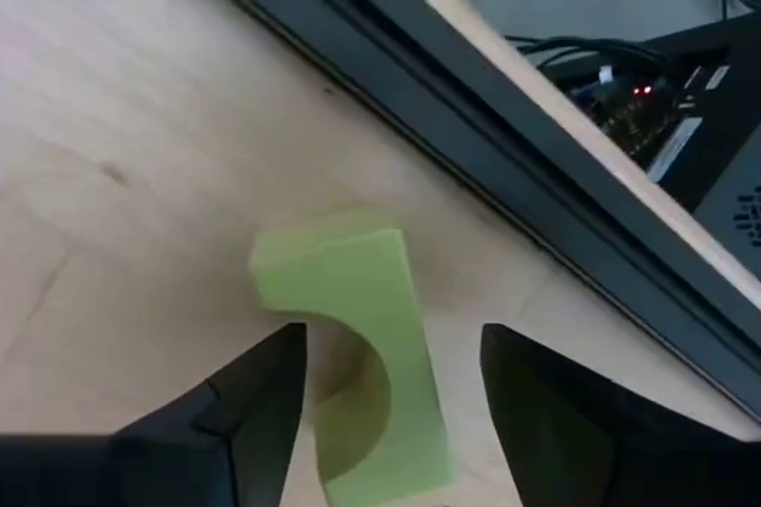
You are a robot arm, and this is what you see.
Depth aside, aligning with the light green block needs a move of 1.5 cm left and 2.1 cm up.
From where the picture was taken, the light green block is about 9.4 cm away.
